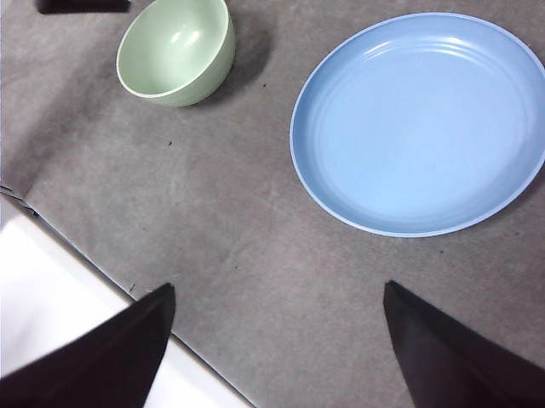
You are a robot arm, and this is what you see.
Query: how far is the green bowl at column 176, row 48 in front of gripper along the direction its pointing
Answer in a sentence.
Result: Looking down the gripper's axis, the fingertips are behind the green bowl by 40.4 cm.
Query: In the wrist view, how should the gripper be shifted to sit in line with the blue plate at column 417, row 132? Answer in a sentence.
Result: Relative to where the gripper currently aims, the blue plate lies 11.8 cm right and 0.9 cm up.
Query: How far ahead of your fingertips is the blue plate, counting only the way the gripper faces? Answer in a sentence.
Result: Along the gripper's pointing direction, the blue plate lies ahead of the fingertips by 22.4 cm.
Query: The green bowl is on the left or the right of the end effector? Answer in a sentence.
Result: To center on the green bowl, the arm must translate left.
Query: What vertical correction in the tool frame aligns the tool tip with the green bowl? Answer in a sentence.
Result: The up/down move of the end effector in its own frame that lines it up with the green bowl is 7.7 cm up.
